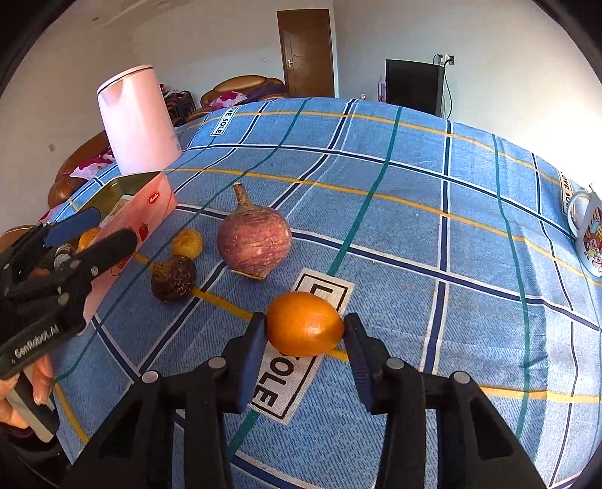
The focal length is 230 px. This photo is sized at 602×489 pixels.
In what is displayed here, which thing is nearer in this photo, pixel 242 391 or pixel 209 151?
pixel 242 391

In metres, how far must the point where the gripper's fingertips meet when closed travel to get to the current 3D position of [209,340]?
0.062

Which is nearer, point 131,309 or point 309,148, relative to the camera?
point 131,309

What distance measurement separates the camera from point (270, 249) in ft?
0.466

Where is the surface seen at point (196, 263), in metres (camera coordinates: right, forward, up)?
(-0.089, 0.178, -0.004)

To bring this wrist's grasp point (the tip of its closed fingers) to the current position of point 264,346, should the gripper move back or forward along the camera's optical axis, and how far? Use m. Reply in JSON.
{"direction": "back", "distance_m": 0.024}

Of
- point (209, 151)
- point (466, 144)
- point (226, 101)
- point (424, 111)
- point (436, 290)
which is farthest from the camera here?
point (226, 101)

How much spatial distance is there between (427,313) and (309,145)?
26.8cm

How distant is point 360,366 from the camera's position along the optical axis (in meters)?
0.081

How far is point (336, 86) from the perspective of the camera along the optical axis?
3399 mm

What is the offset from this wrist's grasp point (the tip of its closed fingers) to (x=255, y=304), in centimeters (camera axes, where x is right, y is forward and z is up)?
(-3.2, 1.8, 0.7)

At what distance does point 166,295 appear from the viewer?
0.465 ft

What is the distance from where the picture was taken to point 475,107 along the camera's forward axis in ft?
2.805

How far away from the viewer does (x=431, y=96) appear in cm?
103.3

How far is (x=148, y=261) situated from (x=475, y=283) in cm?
28.1

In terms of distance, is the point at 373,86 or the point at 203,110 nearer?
the point at 373,86

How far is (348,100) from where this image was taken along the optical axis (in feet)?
1.015

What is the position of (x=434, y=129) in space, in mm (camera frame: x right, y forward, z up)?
(185, 251, 183)

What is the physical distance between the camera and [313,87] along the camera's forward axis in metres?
3.382

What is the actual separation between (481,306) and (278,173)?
248 mm

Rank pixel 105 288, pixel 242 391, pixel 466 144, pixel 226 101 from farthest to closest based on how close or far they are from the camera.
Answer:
pixel 226 101 → pixel 466 144 → pixel 105 288 → pixel 242 391

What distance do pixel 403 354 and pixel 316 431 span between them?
2.49 inches

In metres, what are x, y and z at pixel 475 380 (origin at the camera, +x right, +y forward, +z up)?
(0.101, 0.094, -0.071)

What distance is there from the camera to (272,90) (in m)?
2.725

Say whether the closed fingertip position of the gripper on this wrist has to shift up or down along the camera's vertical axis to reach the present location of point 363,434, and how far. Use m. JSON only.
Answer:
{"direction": "down", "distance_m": 0.052}

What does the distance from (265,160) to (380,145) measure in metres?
0.158

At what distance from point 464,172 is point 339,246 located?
0.703 feet
